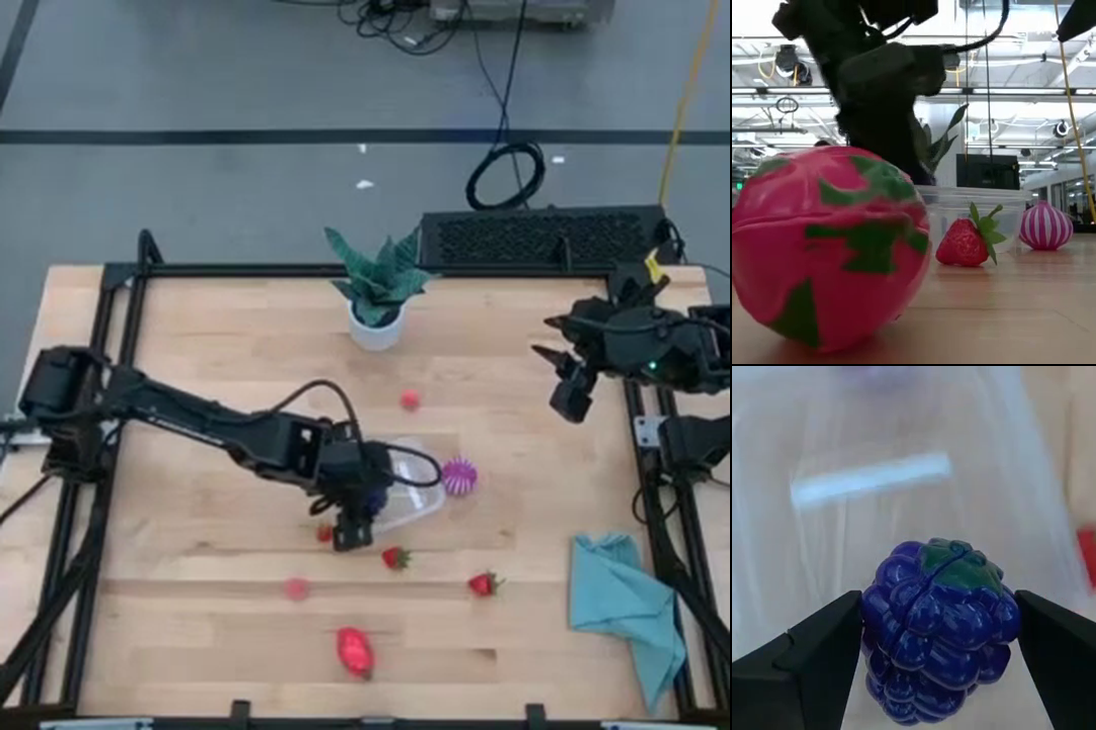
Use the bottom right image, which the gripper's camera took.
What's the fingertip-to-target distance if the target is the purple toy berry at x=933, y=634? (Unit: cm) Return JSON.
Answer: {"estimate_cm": 2.5}
